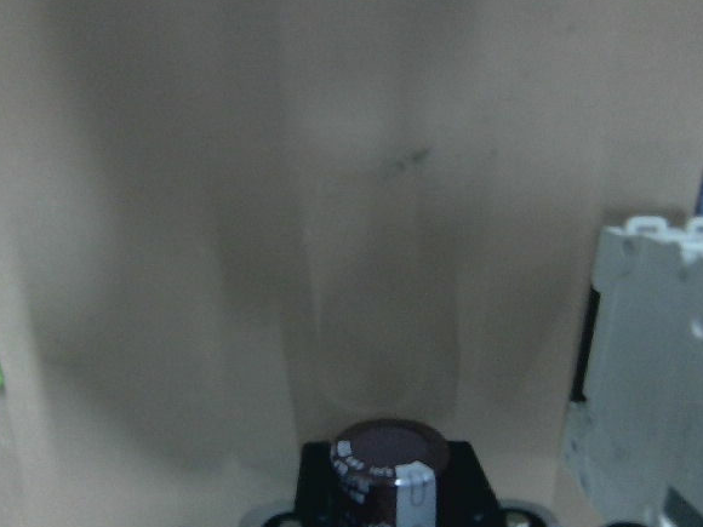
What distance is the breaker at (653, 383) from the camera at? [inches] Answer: 5.3 inches
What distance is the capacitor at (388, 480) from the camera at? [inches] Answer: 4.9 inches
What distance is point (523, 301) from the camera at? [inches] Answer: 5.9 inches
